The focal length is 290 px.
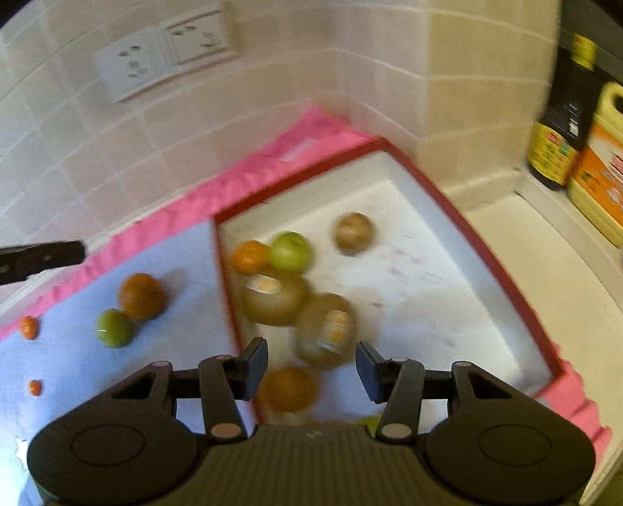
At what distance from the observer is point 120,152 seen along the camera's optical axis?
325mm

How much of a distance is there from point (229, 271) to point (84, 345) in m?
0.256

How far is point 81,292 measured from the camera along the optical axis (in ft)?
1.179

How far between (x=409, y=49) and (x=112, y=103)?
0.366 meters

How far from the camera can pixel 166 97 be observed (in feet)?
0.982

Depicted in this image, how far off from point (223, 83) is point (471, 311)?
0.408 meters

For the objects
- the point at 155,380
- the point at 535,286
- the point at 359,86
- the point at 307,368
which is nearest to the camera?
the point at 155,380

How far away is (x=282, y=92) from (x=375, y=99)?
0.139m

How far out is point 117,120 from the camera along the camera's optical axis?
0.946ft

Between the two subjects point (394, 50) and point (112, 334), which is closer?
point (394, 50)

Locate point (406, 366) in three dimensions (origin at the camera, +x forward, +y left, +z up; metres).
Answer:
(0.090, -0.032, -0.031)

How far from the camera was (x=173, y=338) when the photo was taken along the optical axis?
29.7cm

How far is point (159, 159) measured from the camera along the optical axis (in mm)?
363

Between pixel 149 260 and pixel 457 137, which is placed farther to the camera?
pixel 149 260

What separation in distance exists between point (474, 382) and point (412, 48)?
0.960 feet

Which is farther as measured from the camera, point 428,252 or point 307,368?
point 428,252

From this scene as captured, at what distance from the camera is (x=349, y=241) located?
28.6 cm

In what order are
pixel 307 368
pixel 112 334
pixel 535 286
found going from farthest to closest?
pixel 535 286, pixel 112 334, pixel 307 368

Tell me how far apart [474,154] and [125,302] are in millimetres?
479

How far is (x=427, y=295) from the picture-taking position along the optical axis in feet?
0.866

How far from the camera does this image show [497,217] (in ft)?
1.239

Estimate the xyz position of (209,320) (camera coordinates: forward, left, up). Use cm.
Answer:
(30.5, 11.3, -5.4)

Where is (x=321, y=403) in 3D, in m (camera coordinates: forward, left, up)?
(0.237, -0.009, -0.115)
